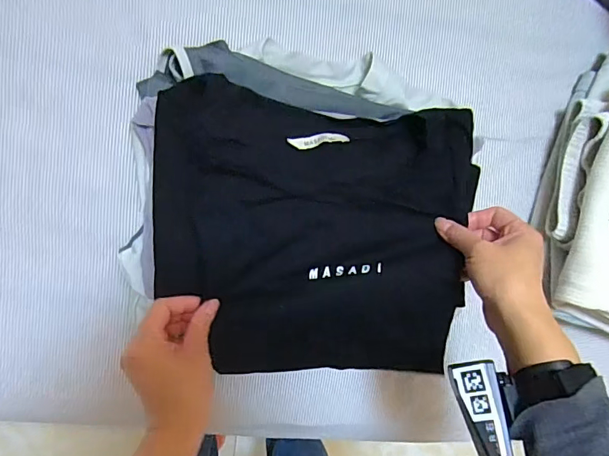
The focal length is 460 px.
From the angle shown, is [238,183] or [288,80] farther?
[288,80]

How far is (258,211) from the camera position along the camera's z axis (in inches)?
16.09

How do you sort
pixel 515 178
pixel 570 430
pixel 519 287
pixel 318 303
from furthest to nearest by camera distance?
1. pixel 515 178
2. pixel 318 303
3. pixel 519 287
4. pixel 570 430

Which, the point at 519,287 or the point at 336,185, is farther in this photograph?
the point at 336,185

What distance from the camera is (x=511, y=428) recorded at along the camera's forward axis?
0.326 meters

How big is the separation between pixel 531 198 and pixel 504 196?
3.9cm

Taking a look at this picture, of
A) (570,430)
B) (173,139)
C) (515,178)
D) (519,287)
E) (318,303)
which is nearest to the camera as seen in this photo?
(570,430)

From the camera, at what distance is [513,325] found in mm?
341

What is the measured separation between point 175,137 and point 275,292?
16.3 centimetres

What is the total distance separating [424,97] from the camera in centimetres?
48.9

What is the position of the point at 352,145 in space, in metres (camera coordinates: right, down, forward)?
(0.043, -0.074, 0.415)

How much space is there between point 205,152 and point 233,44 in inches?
5.35

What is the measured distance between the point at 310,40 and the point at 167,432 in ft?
1.259

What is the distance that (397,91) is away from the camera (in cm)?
48.0

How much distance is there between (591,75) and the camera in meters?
0.523

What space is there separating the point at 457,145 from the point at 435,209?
0.061 metres

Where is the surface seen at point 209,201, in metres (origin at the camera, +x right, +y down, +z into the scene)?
(-0.082, -0.023, 0.403)

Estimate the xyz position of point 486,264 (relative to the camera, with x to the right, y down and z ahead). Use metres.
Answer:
(0.144, 0.029, 0.364)

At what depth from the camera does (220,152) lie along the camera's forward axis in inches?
15.68

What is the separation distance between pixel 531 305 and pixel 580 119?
0.259 m

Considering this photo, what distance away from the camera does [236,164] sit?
1.315 ft

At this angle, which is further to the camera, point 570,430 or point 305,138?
point 305,138

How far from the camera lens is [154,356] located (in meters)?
0.371
